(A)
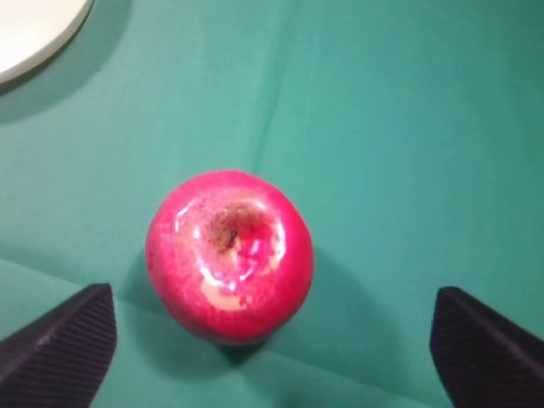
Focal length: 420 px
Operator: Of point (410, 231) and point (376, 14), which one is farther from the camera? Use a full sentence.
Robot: Depth comparison of point (376, 14) and point (410, 231): the farther is point (376, 14).
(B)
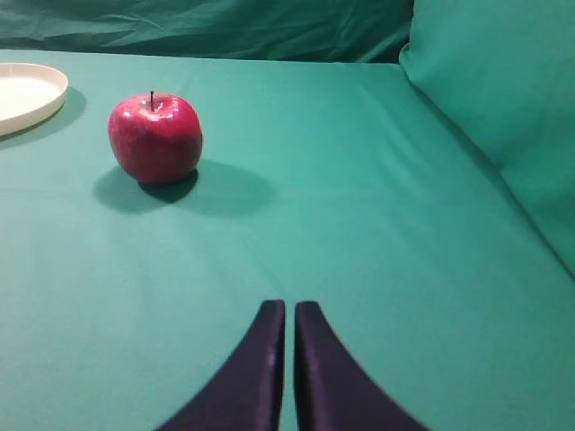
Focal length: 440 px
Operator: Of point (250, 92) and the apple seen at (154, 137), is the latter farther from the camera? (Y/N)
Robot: N
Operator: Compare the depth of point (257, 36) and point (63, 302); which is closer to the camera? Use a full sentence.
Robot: In this photo, of point (257, 36) and point (63, 302), the one closer to the camera is point (63, 302).
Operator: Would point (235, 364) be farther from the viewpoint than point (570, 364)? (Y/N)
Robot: N
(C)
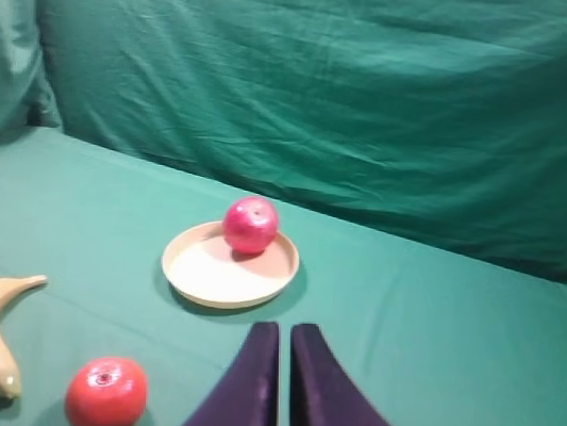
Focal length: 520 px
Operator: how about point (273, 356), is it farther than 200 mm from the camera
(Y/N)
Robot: N
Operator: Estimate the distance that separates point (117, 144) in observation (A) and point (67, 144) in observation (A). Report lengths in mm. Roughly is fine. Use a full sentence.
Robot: The distance separating point (117, 144) in observation (A) and point (67, 144) in observation (A) is roughly 33 mm.
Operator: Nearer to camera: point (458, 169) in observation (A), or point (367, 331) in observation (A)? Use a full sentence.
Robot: When point (458, 169) in observation (A) and point (367, 331) in observation (A) are compared by distance to the camera, the closer is point (367, 331) in observation (A).
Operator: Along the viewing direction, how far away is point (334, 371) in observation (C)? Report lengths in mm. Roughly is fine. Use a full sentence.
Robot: The z-distance from the camera to point (334, 371) in observation (C) is 95 mm.
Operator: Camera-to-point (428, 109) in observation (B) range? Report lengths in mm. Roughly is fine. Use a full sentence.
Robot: The distance from the camera to point (428, 109) in observation (B) is 555 mm.
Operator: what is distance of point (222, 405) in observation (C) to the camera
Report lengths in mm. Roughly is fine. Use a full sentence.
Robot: The z-distance from the camera to point (222, 405) in observation (C) is 83 mm.
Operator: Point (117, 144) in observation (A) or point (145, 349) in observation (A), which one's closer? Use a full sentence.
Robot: In the comparison between point (145, 349) in observation (A) and point (117, 144) in observation (A), the closer to the camera is point (145, 349) in observation (A).
